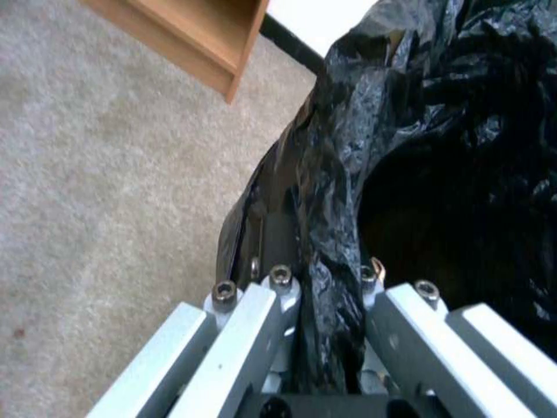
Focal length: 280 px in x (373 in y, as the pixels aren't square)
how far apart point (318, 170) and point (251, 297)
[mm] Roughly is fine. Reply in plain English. It comes to 40 mm.
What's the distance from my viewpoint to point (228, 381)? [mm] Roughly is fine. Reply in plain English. Roughly 62 mm.
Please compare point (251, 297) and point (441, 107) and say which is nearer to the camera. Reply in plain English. Point (251, 297) is nearer the lens.
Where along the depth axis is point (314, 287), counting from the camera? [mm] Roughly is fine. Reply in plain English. The depth is 87 mm.
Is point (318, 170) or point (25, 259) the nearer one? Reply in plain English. The nearer one is point (318, 170).
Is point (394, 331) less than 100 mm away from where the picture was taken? yes
